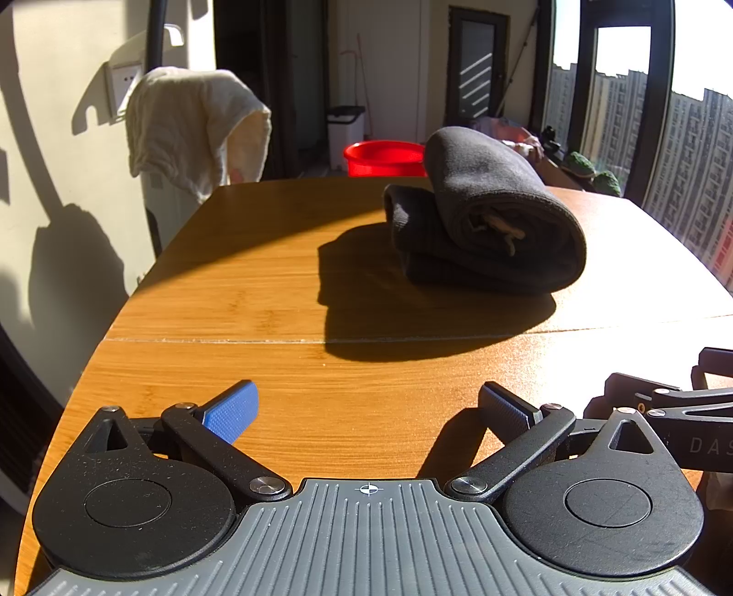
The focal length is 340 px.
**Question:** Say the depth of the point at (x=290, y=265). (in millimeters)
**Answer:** 247 millimeters

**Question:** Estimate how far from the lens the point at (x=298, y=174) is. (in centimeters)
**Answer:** 176.9 centimeters

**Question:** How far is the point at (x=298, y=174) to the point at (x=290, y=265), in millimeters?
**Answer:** 1700 millimeters

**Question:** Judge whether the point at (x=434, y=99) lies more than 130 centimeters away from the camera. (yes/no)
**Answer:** yes

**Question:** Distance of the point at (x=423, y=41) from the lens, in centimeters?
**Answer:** 182.3 centimeters

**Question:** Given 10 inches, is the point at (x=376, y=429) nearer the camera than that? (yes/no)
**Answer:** yes

